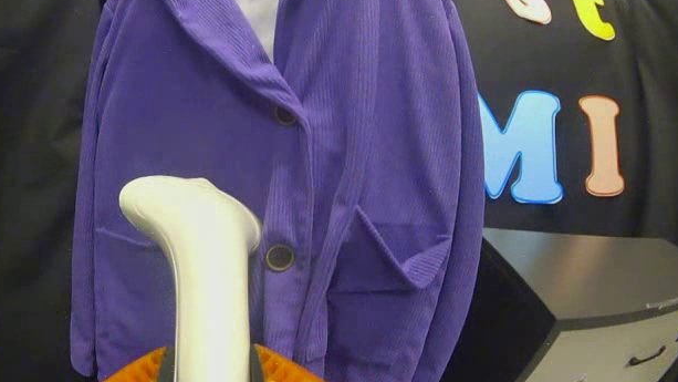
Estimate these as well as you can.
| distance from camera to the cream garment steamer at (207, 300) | 0.13 meters |
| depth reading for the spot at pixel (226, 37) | 0.25 meters |
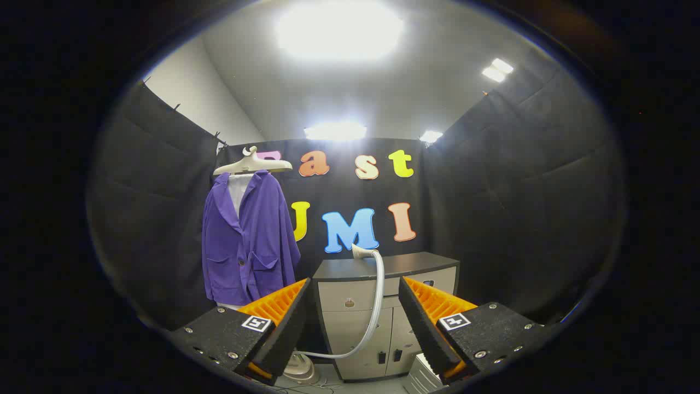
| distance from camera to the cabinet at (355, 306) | 0.51 meters |
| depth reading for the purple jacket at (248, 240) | 0.53 meters |
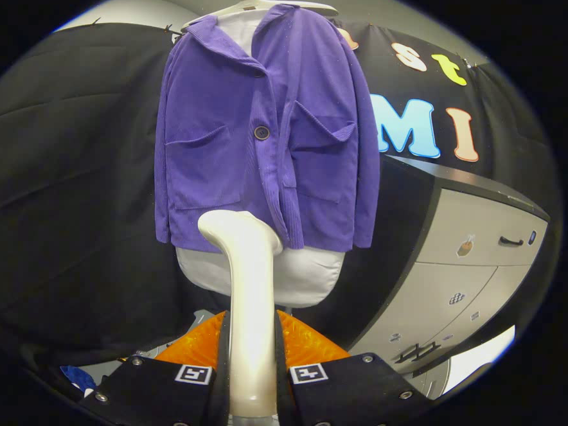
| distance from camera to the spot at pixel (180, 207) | 0.32 meters |
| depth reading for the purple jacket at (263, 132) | 0.27 meters |
